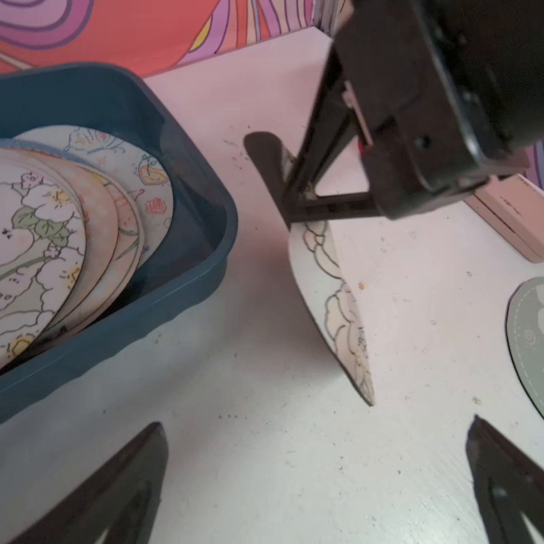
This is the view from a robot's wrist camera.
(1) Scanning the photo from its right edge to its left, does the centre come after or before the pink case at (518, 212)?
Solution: after
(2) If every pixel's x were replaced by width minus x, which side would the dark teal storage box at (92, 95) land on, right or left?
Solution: right
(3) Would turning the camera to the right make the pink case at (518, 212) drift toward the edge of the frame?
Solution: no
